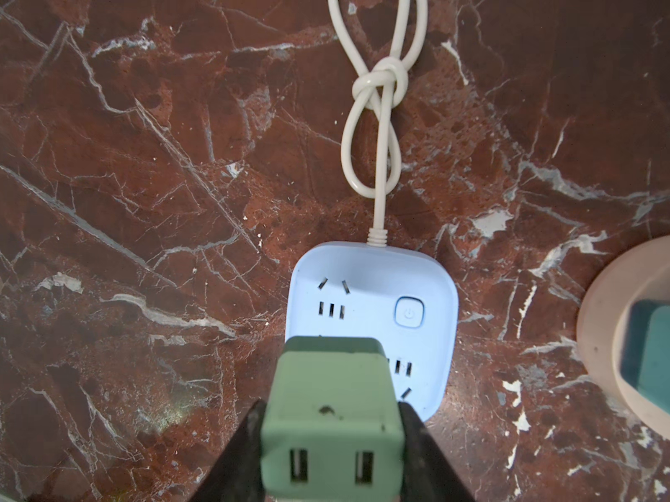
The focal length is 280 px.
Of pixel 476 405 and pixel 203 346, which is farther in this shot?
pixel 203 346

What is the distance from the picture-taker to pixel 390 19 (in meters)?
0.171

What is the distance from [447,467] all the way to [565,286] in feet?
0.514

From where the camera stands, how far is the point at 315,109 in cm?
18.6

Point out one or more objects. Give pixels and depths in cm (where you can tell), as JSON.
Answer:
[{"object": "knotted white cord", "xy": [375, 86]}, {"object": "pink round power strip", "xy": [615, 347], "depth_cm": 14.6}, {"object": "pale green plug", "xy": [330, 413], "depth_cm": 8.1}, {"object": "light blue power strip", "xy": [375, 295], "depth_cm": 16.2}]

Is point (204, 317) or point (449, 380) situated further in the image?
point (204, 317)

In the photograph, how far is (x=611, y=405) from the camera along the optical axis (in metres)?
0.176

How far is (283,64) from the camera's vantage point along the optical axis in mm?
186

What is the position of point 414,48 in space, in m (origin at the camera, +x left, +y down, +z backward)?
(-0.044, -0.107, -0.161)

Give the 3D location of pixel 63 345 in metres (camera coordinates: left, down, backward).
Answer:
(0.248, 0.081, -0.251)

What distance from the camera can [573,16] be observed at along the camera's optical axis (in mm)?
156

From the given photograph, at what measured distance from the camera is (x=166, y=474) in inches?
9.70

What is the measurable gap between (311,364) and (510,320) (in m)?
0.144

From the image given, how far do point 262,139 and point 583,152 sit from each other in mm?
193

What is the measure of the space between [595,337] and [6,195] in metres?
0.449

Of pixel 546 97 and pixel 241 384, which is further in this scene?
pixel 241 384

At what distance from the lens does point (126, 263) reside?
227mm

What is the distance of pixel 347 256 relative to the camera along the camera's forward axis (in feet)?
0.534
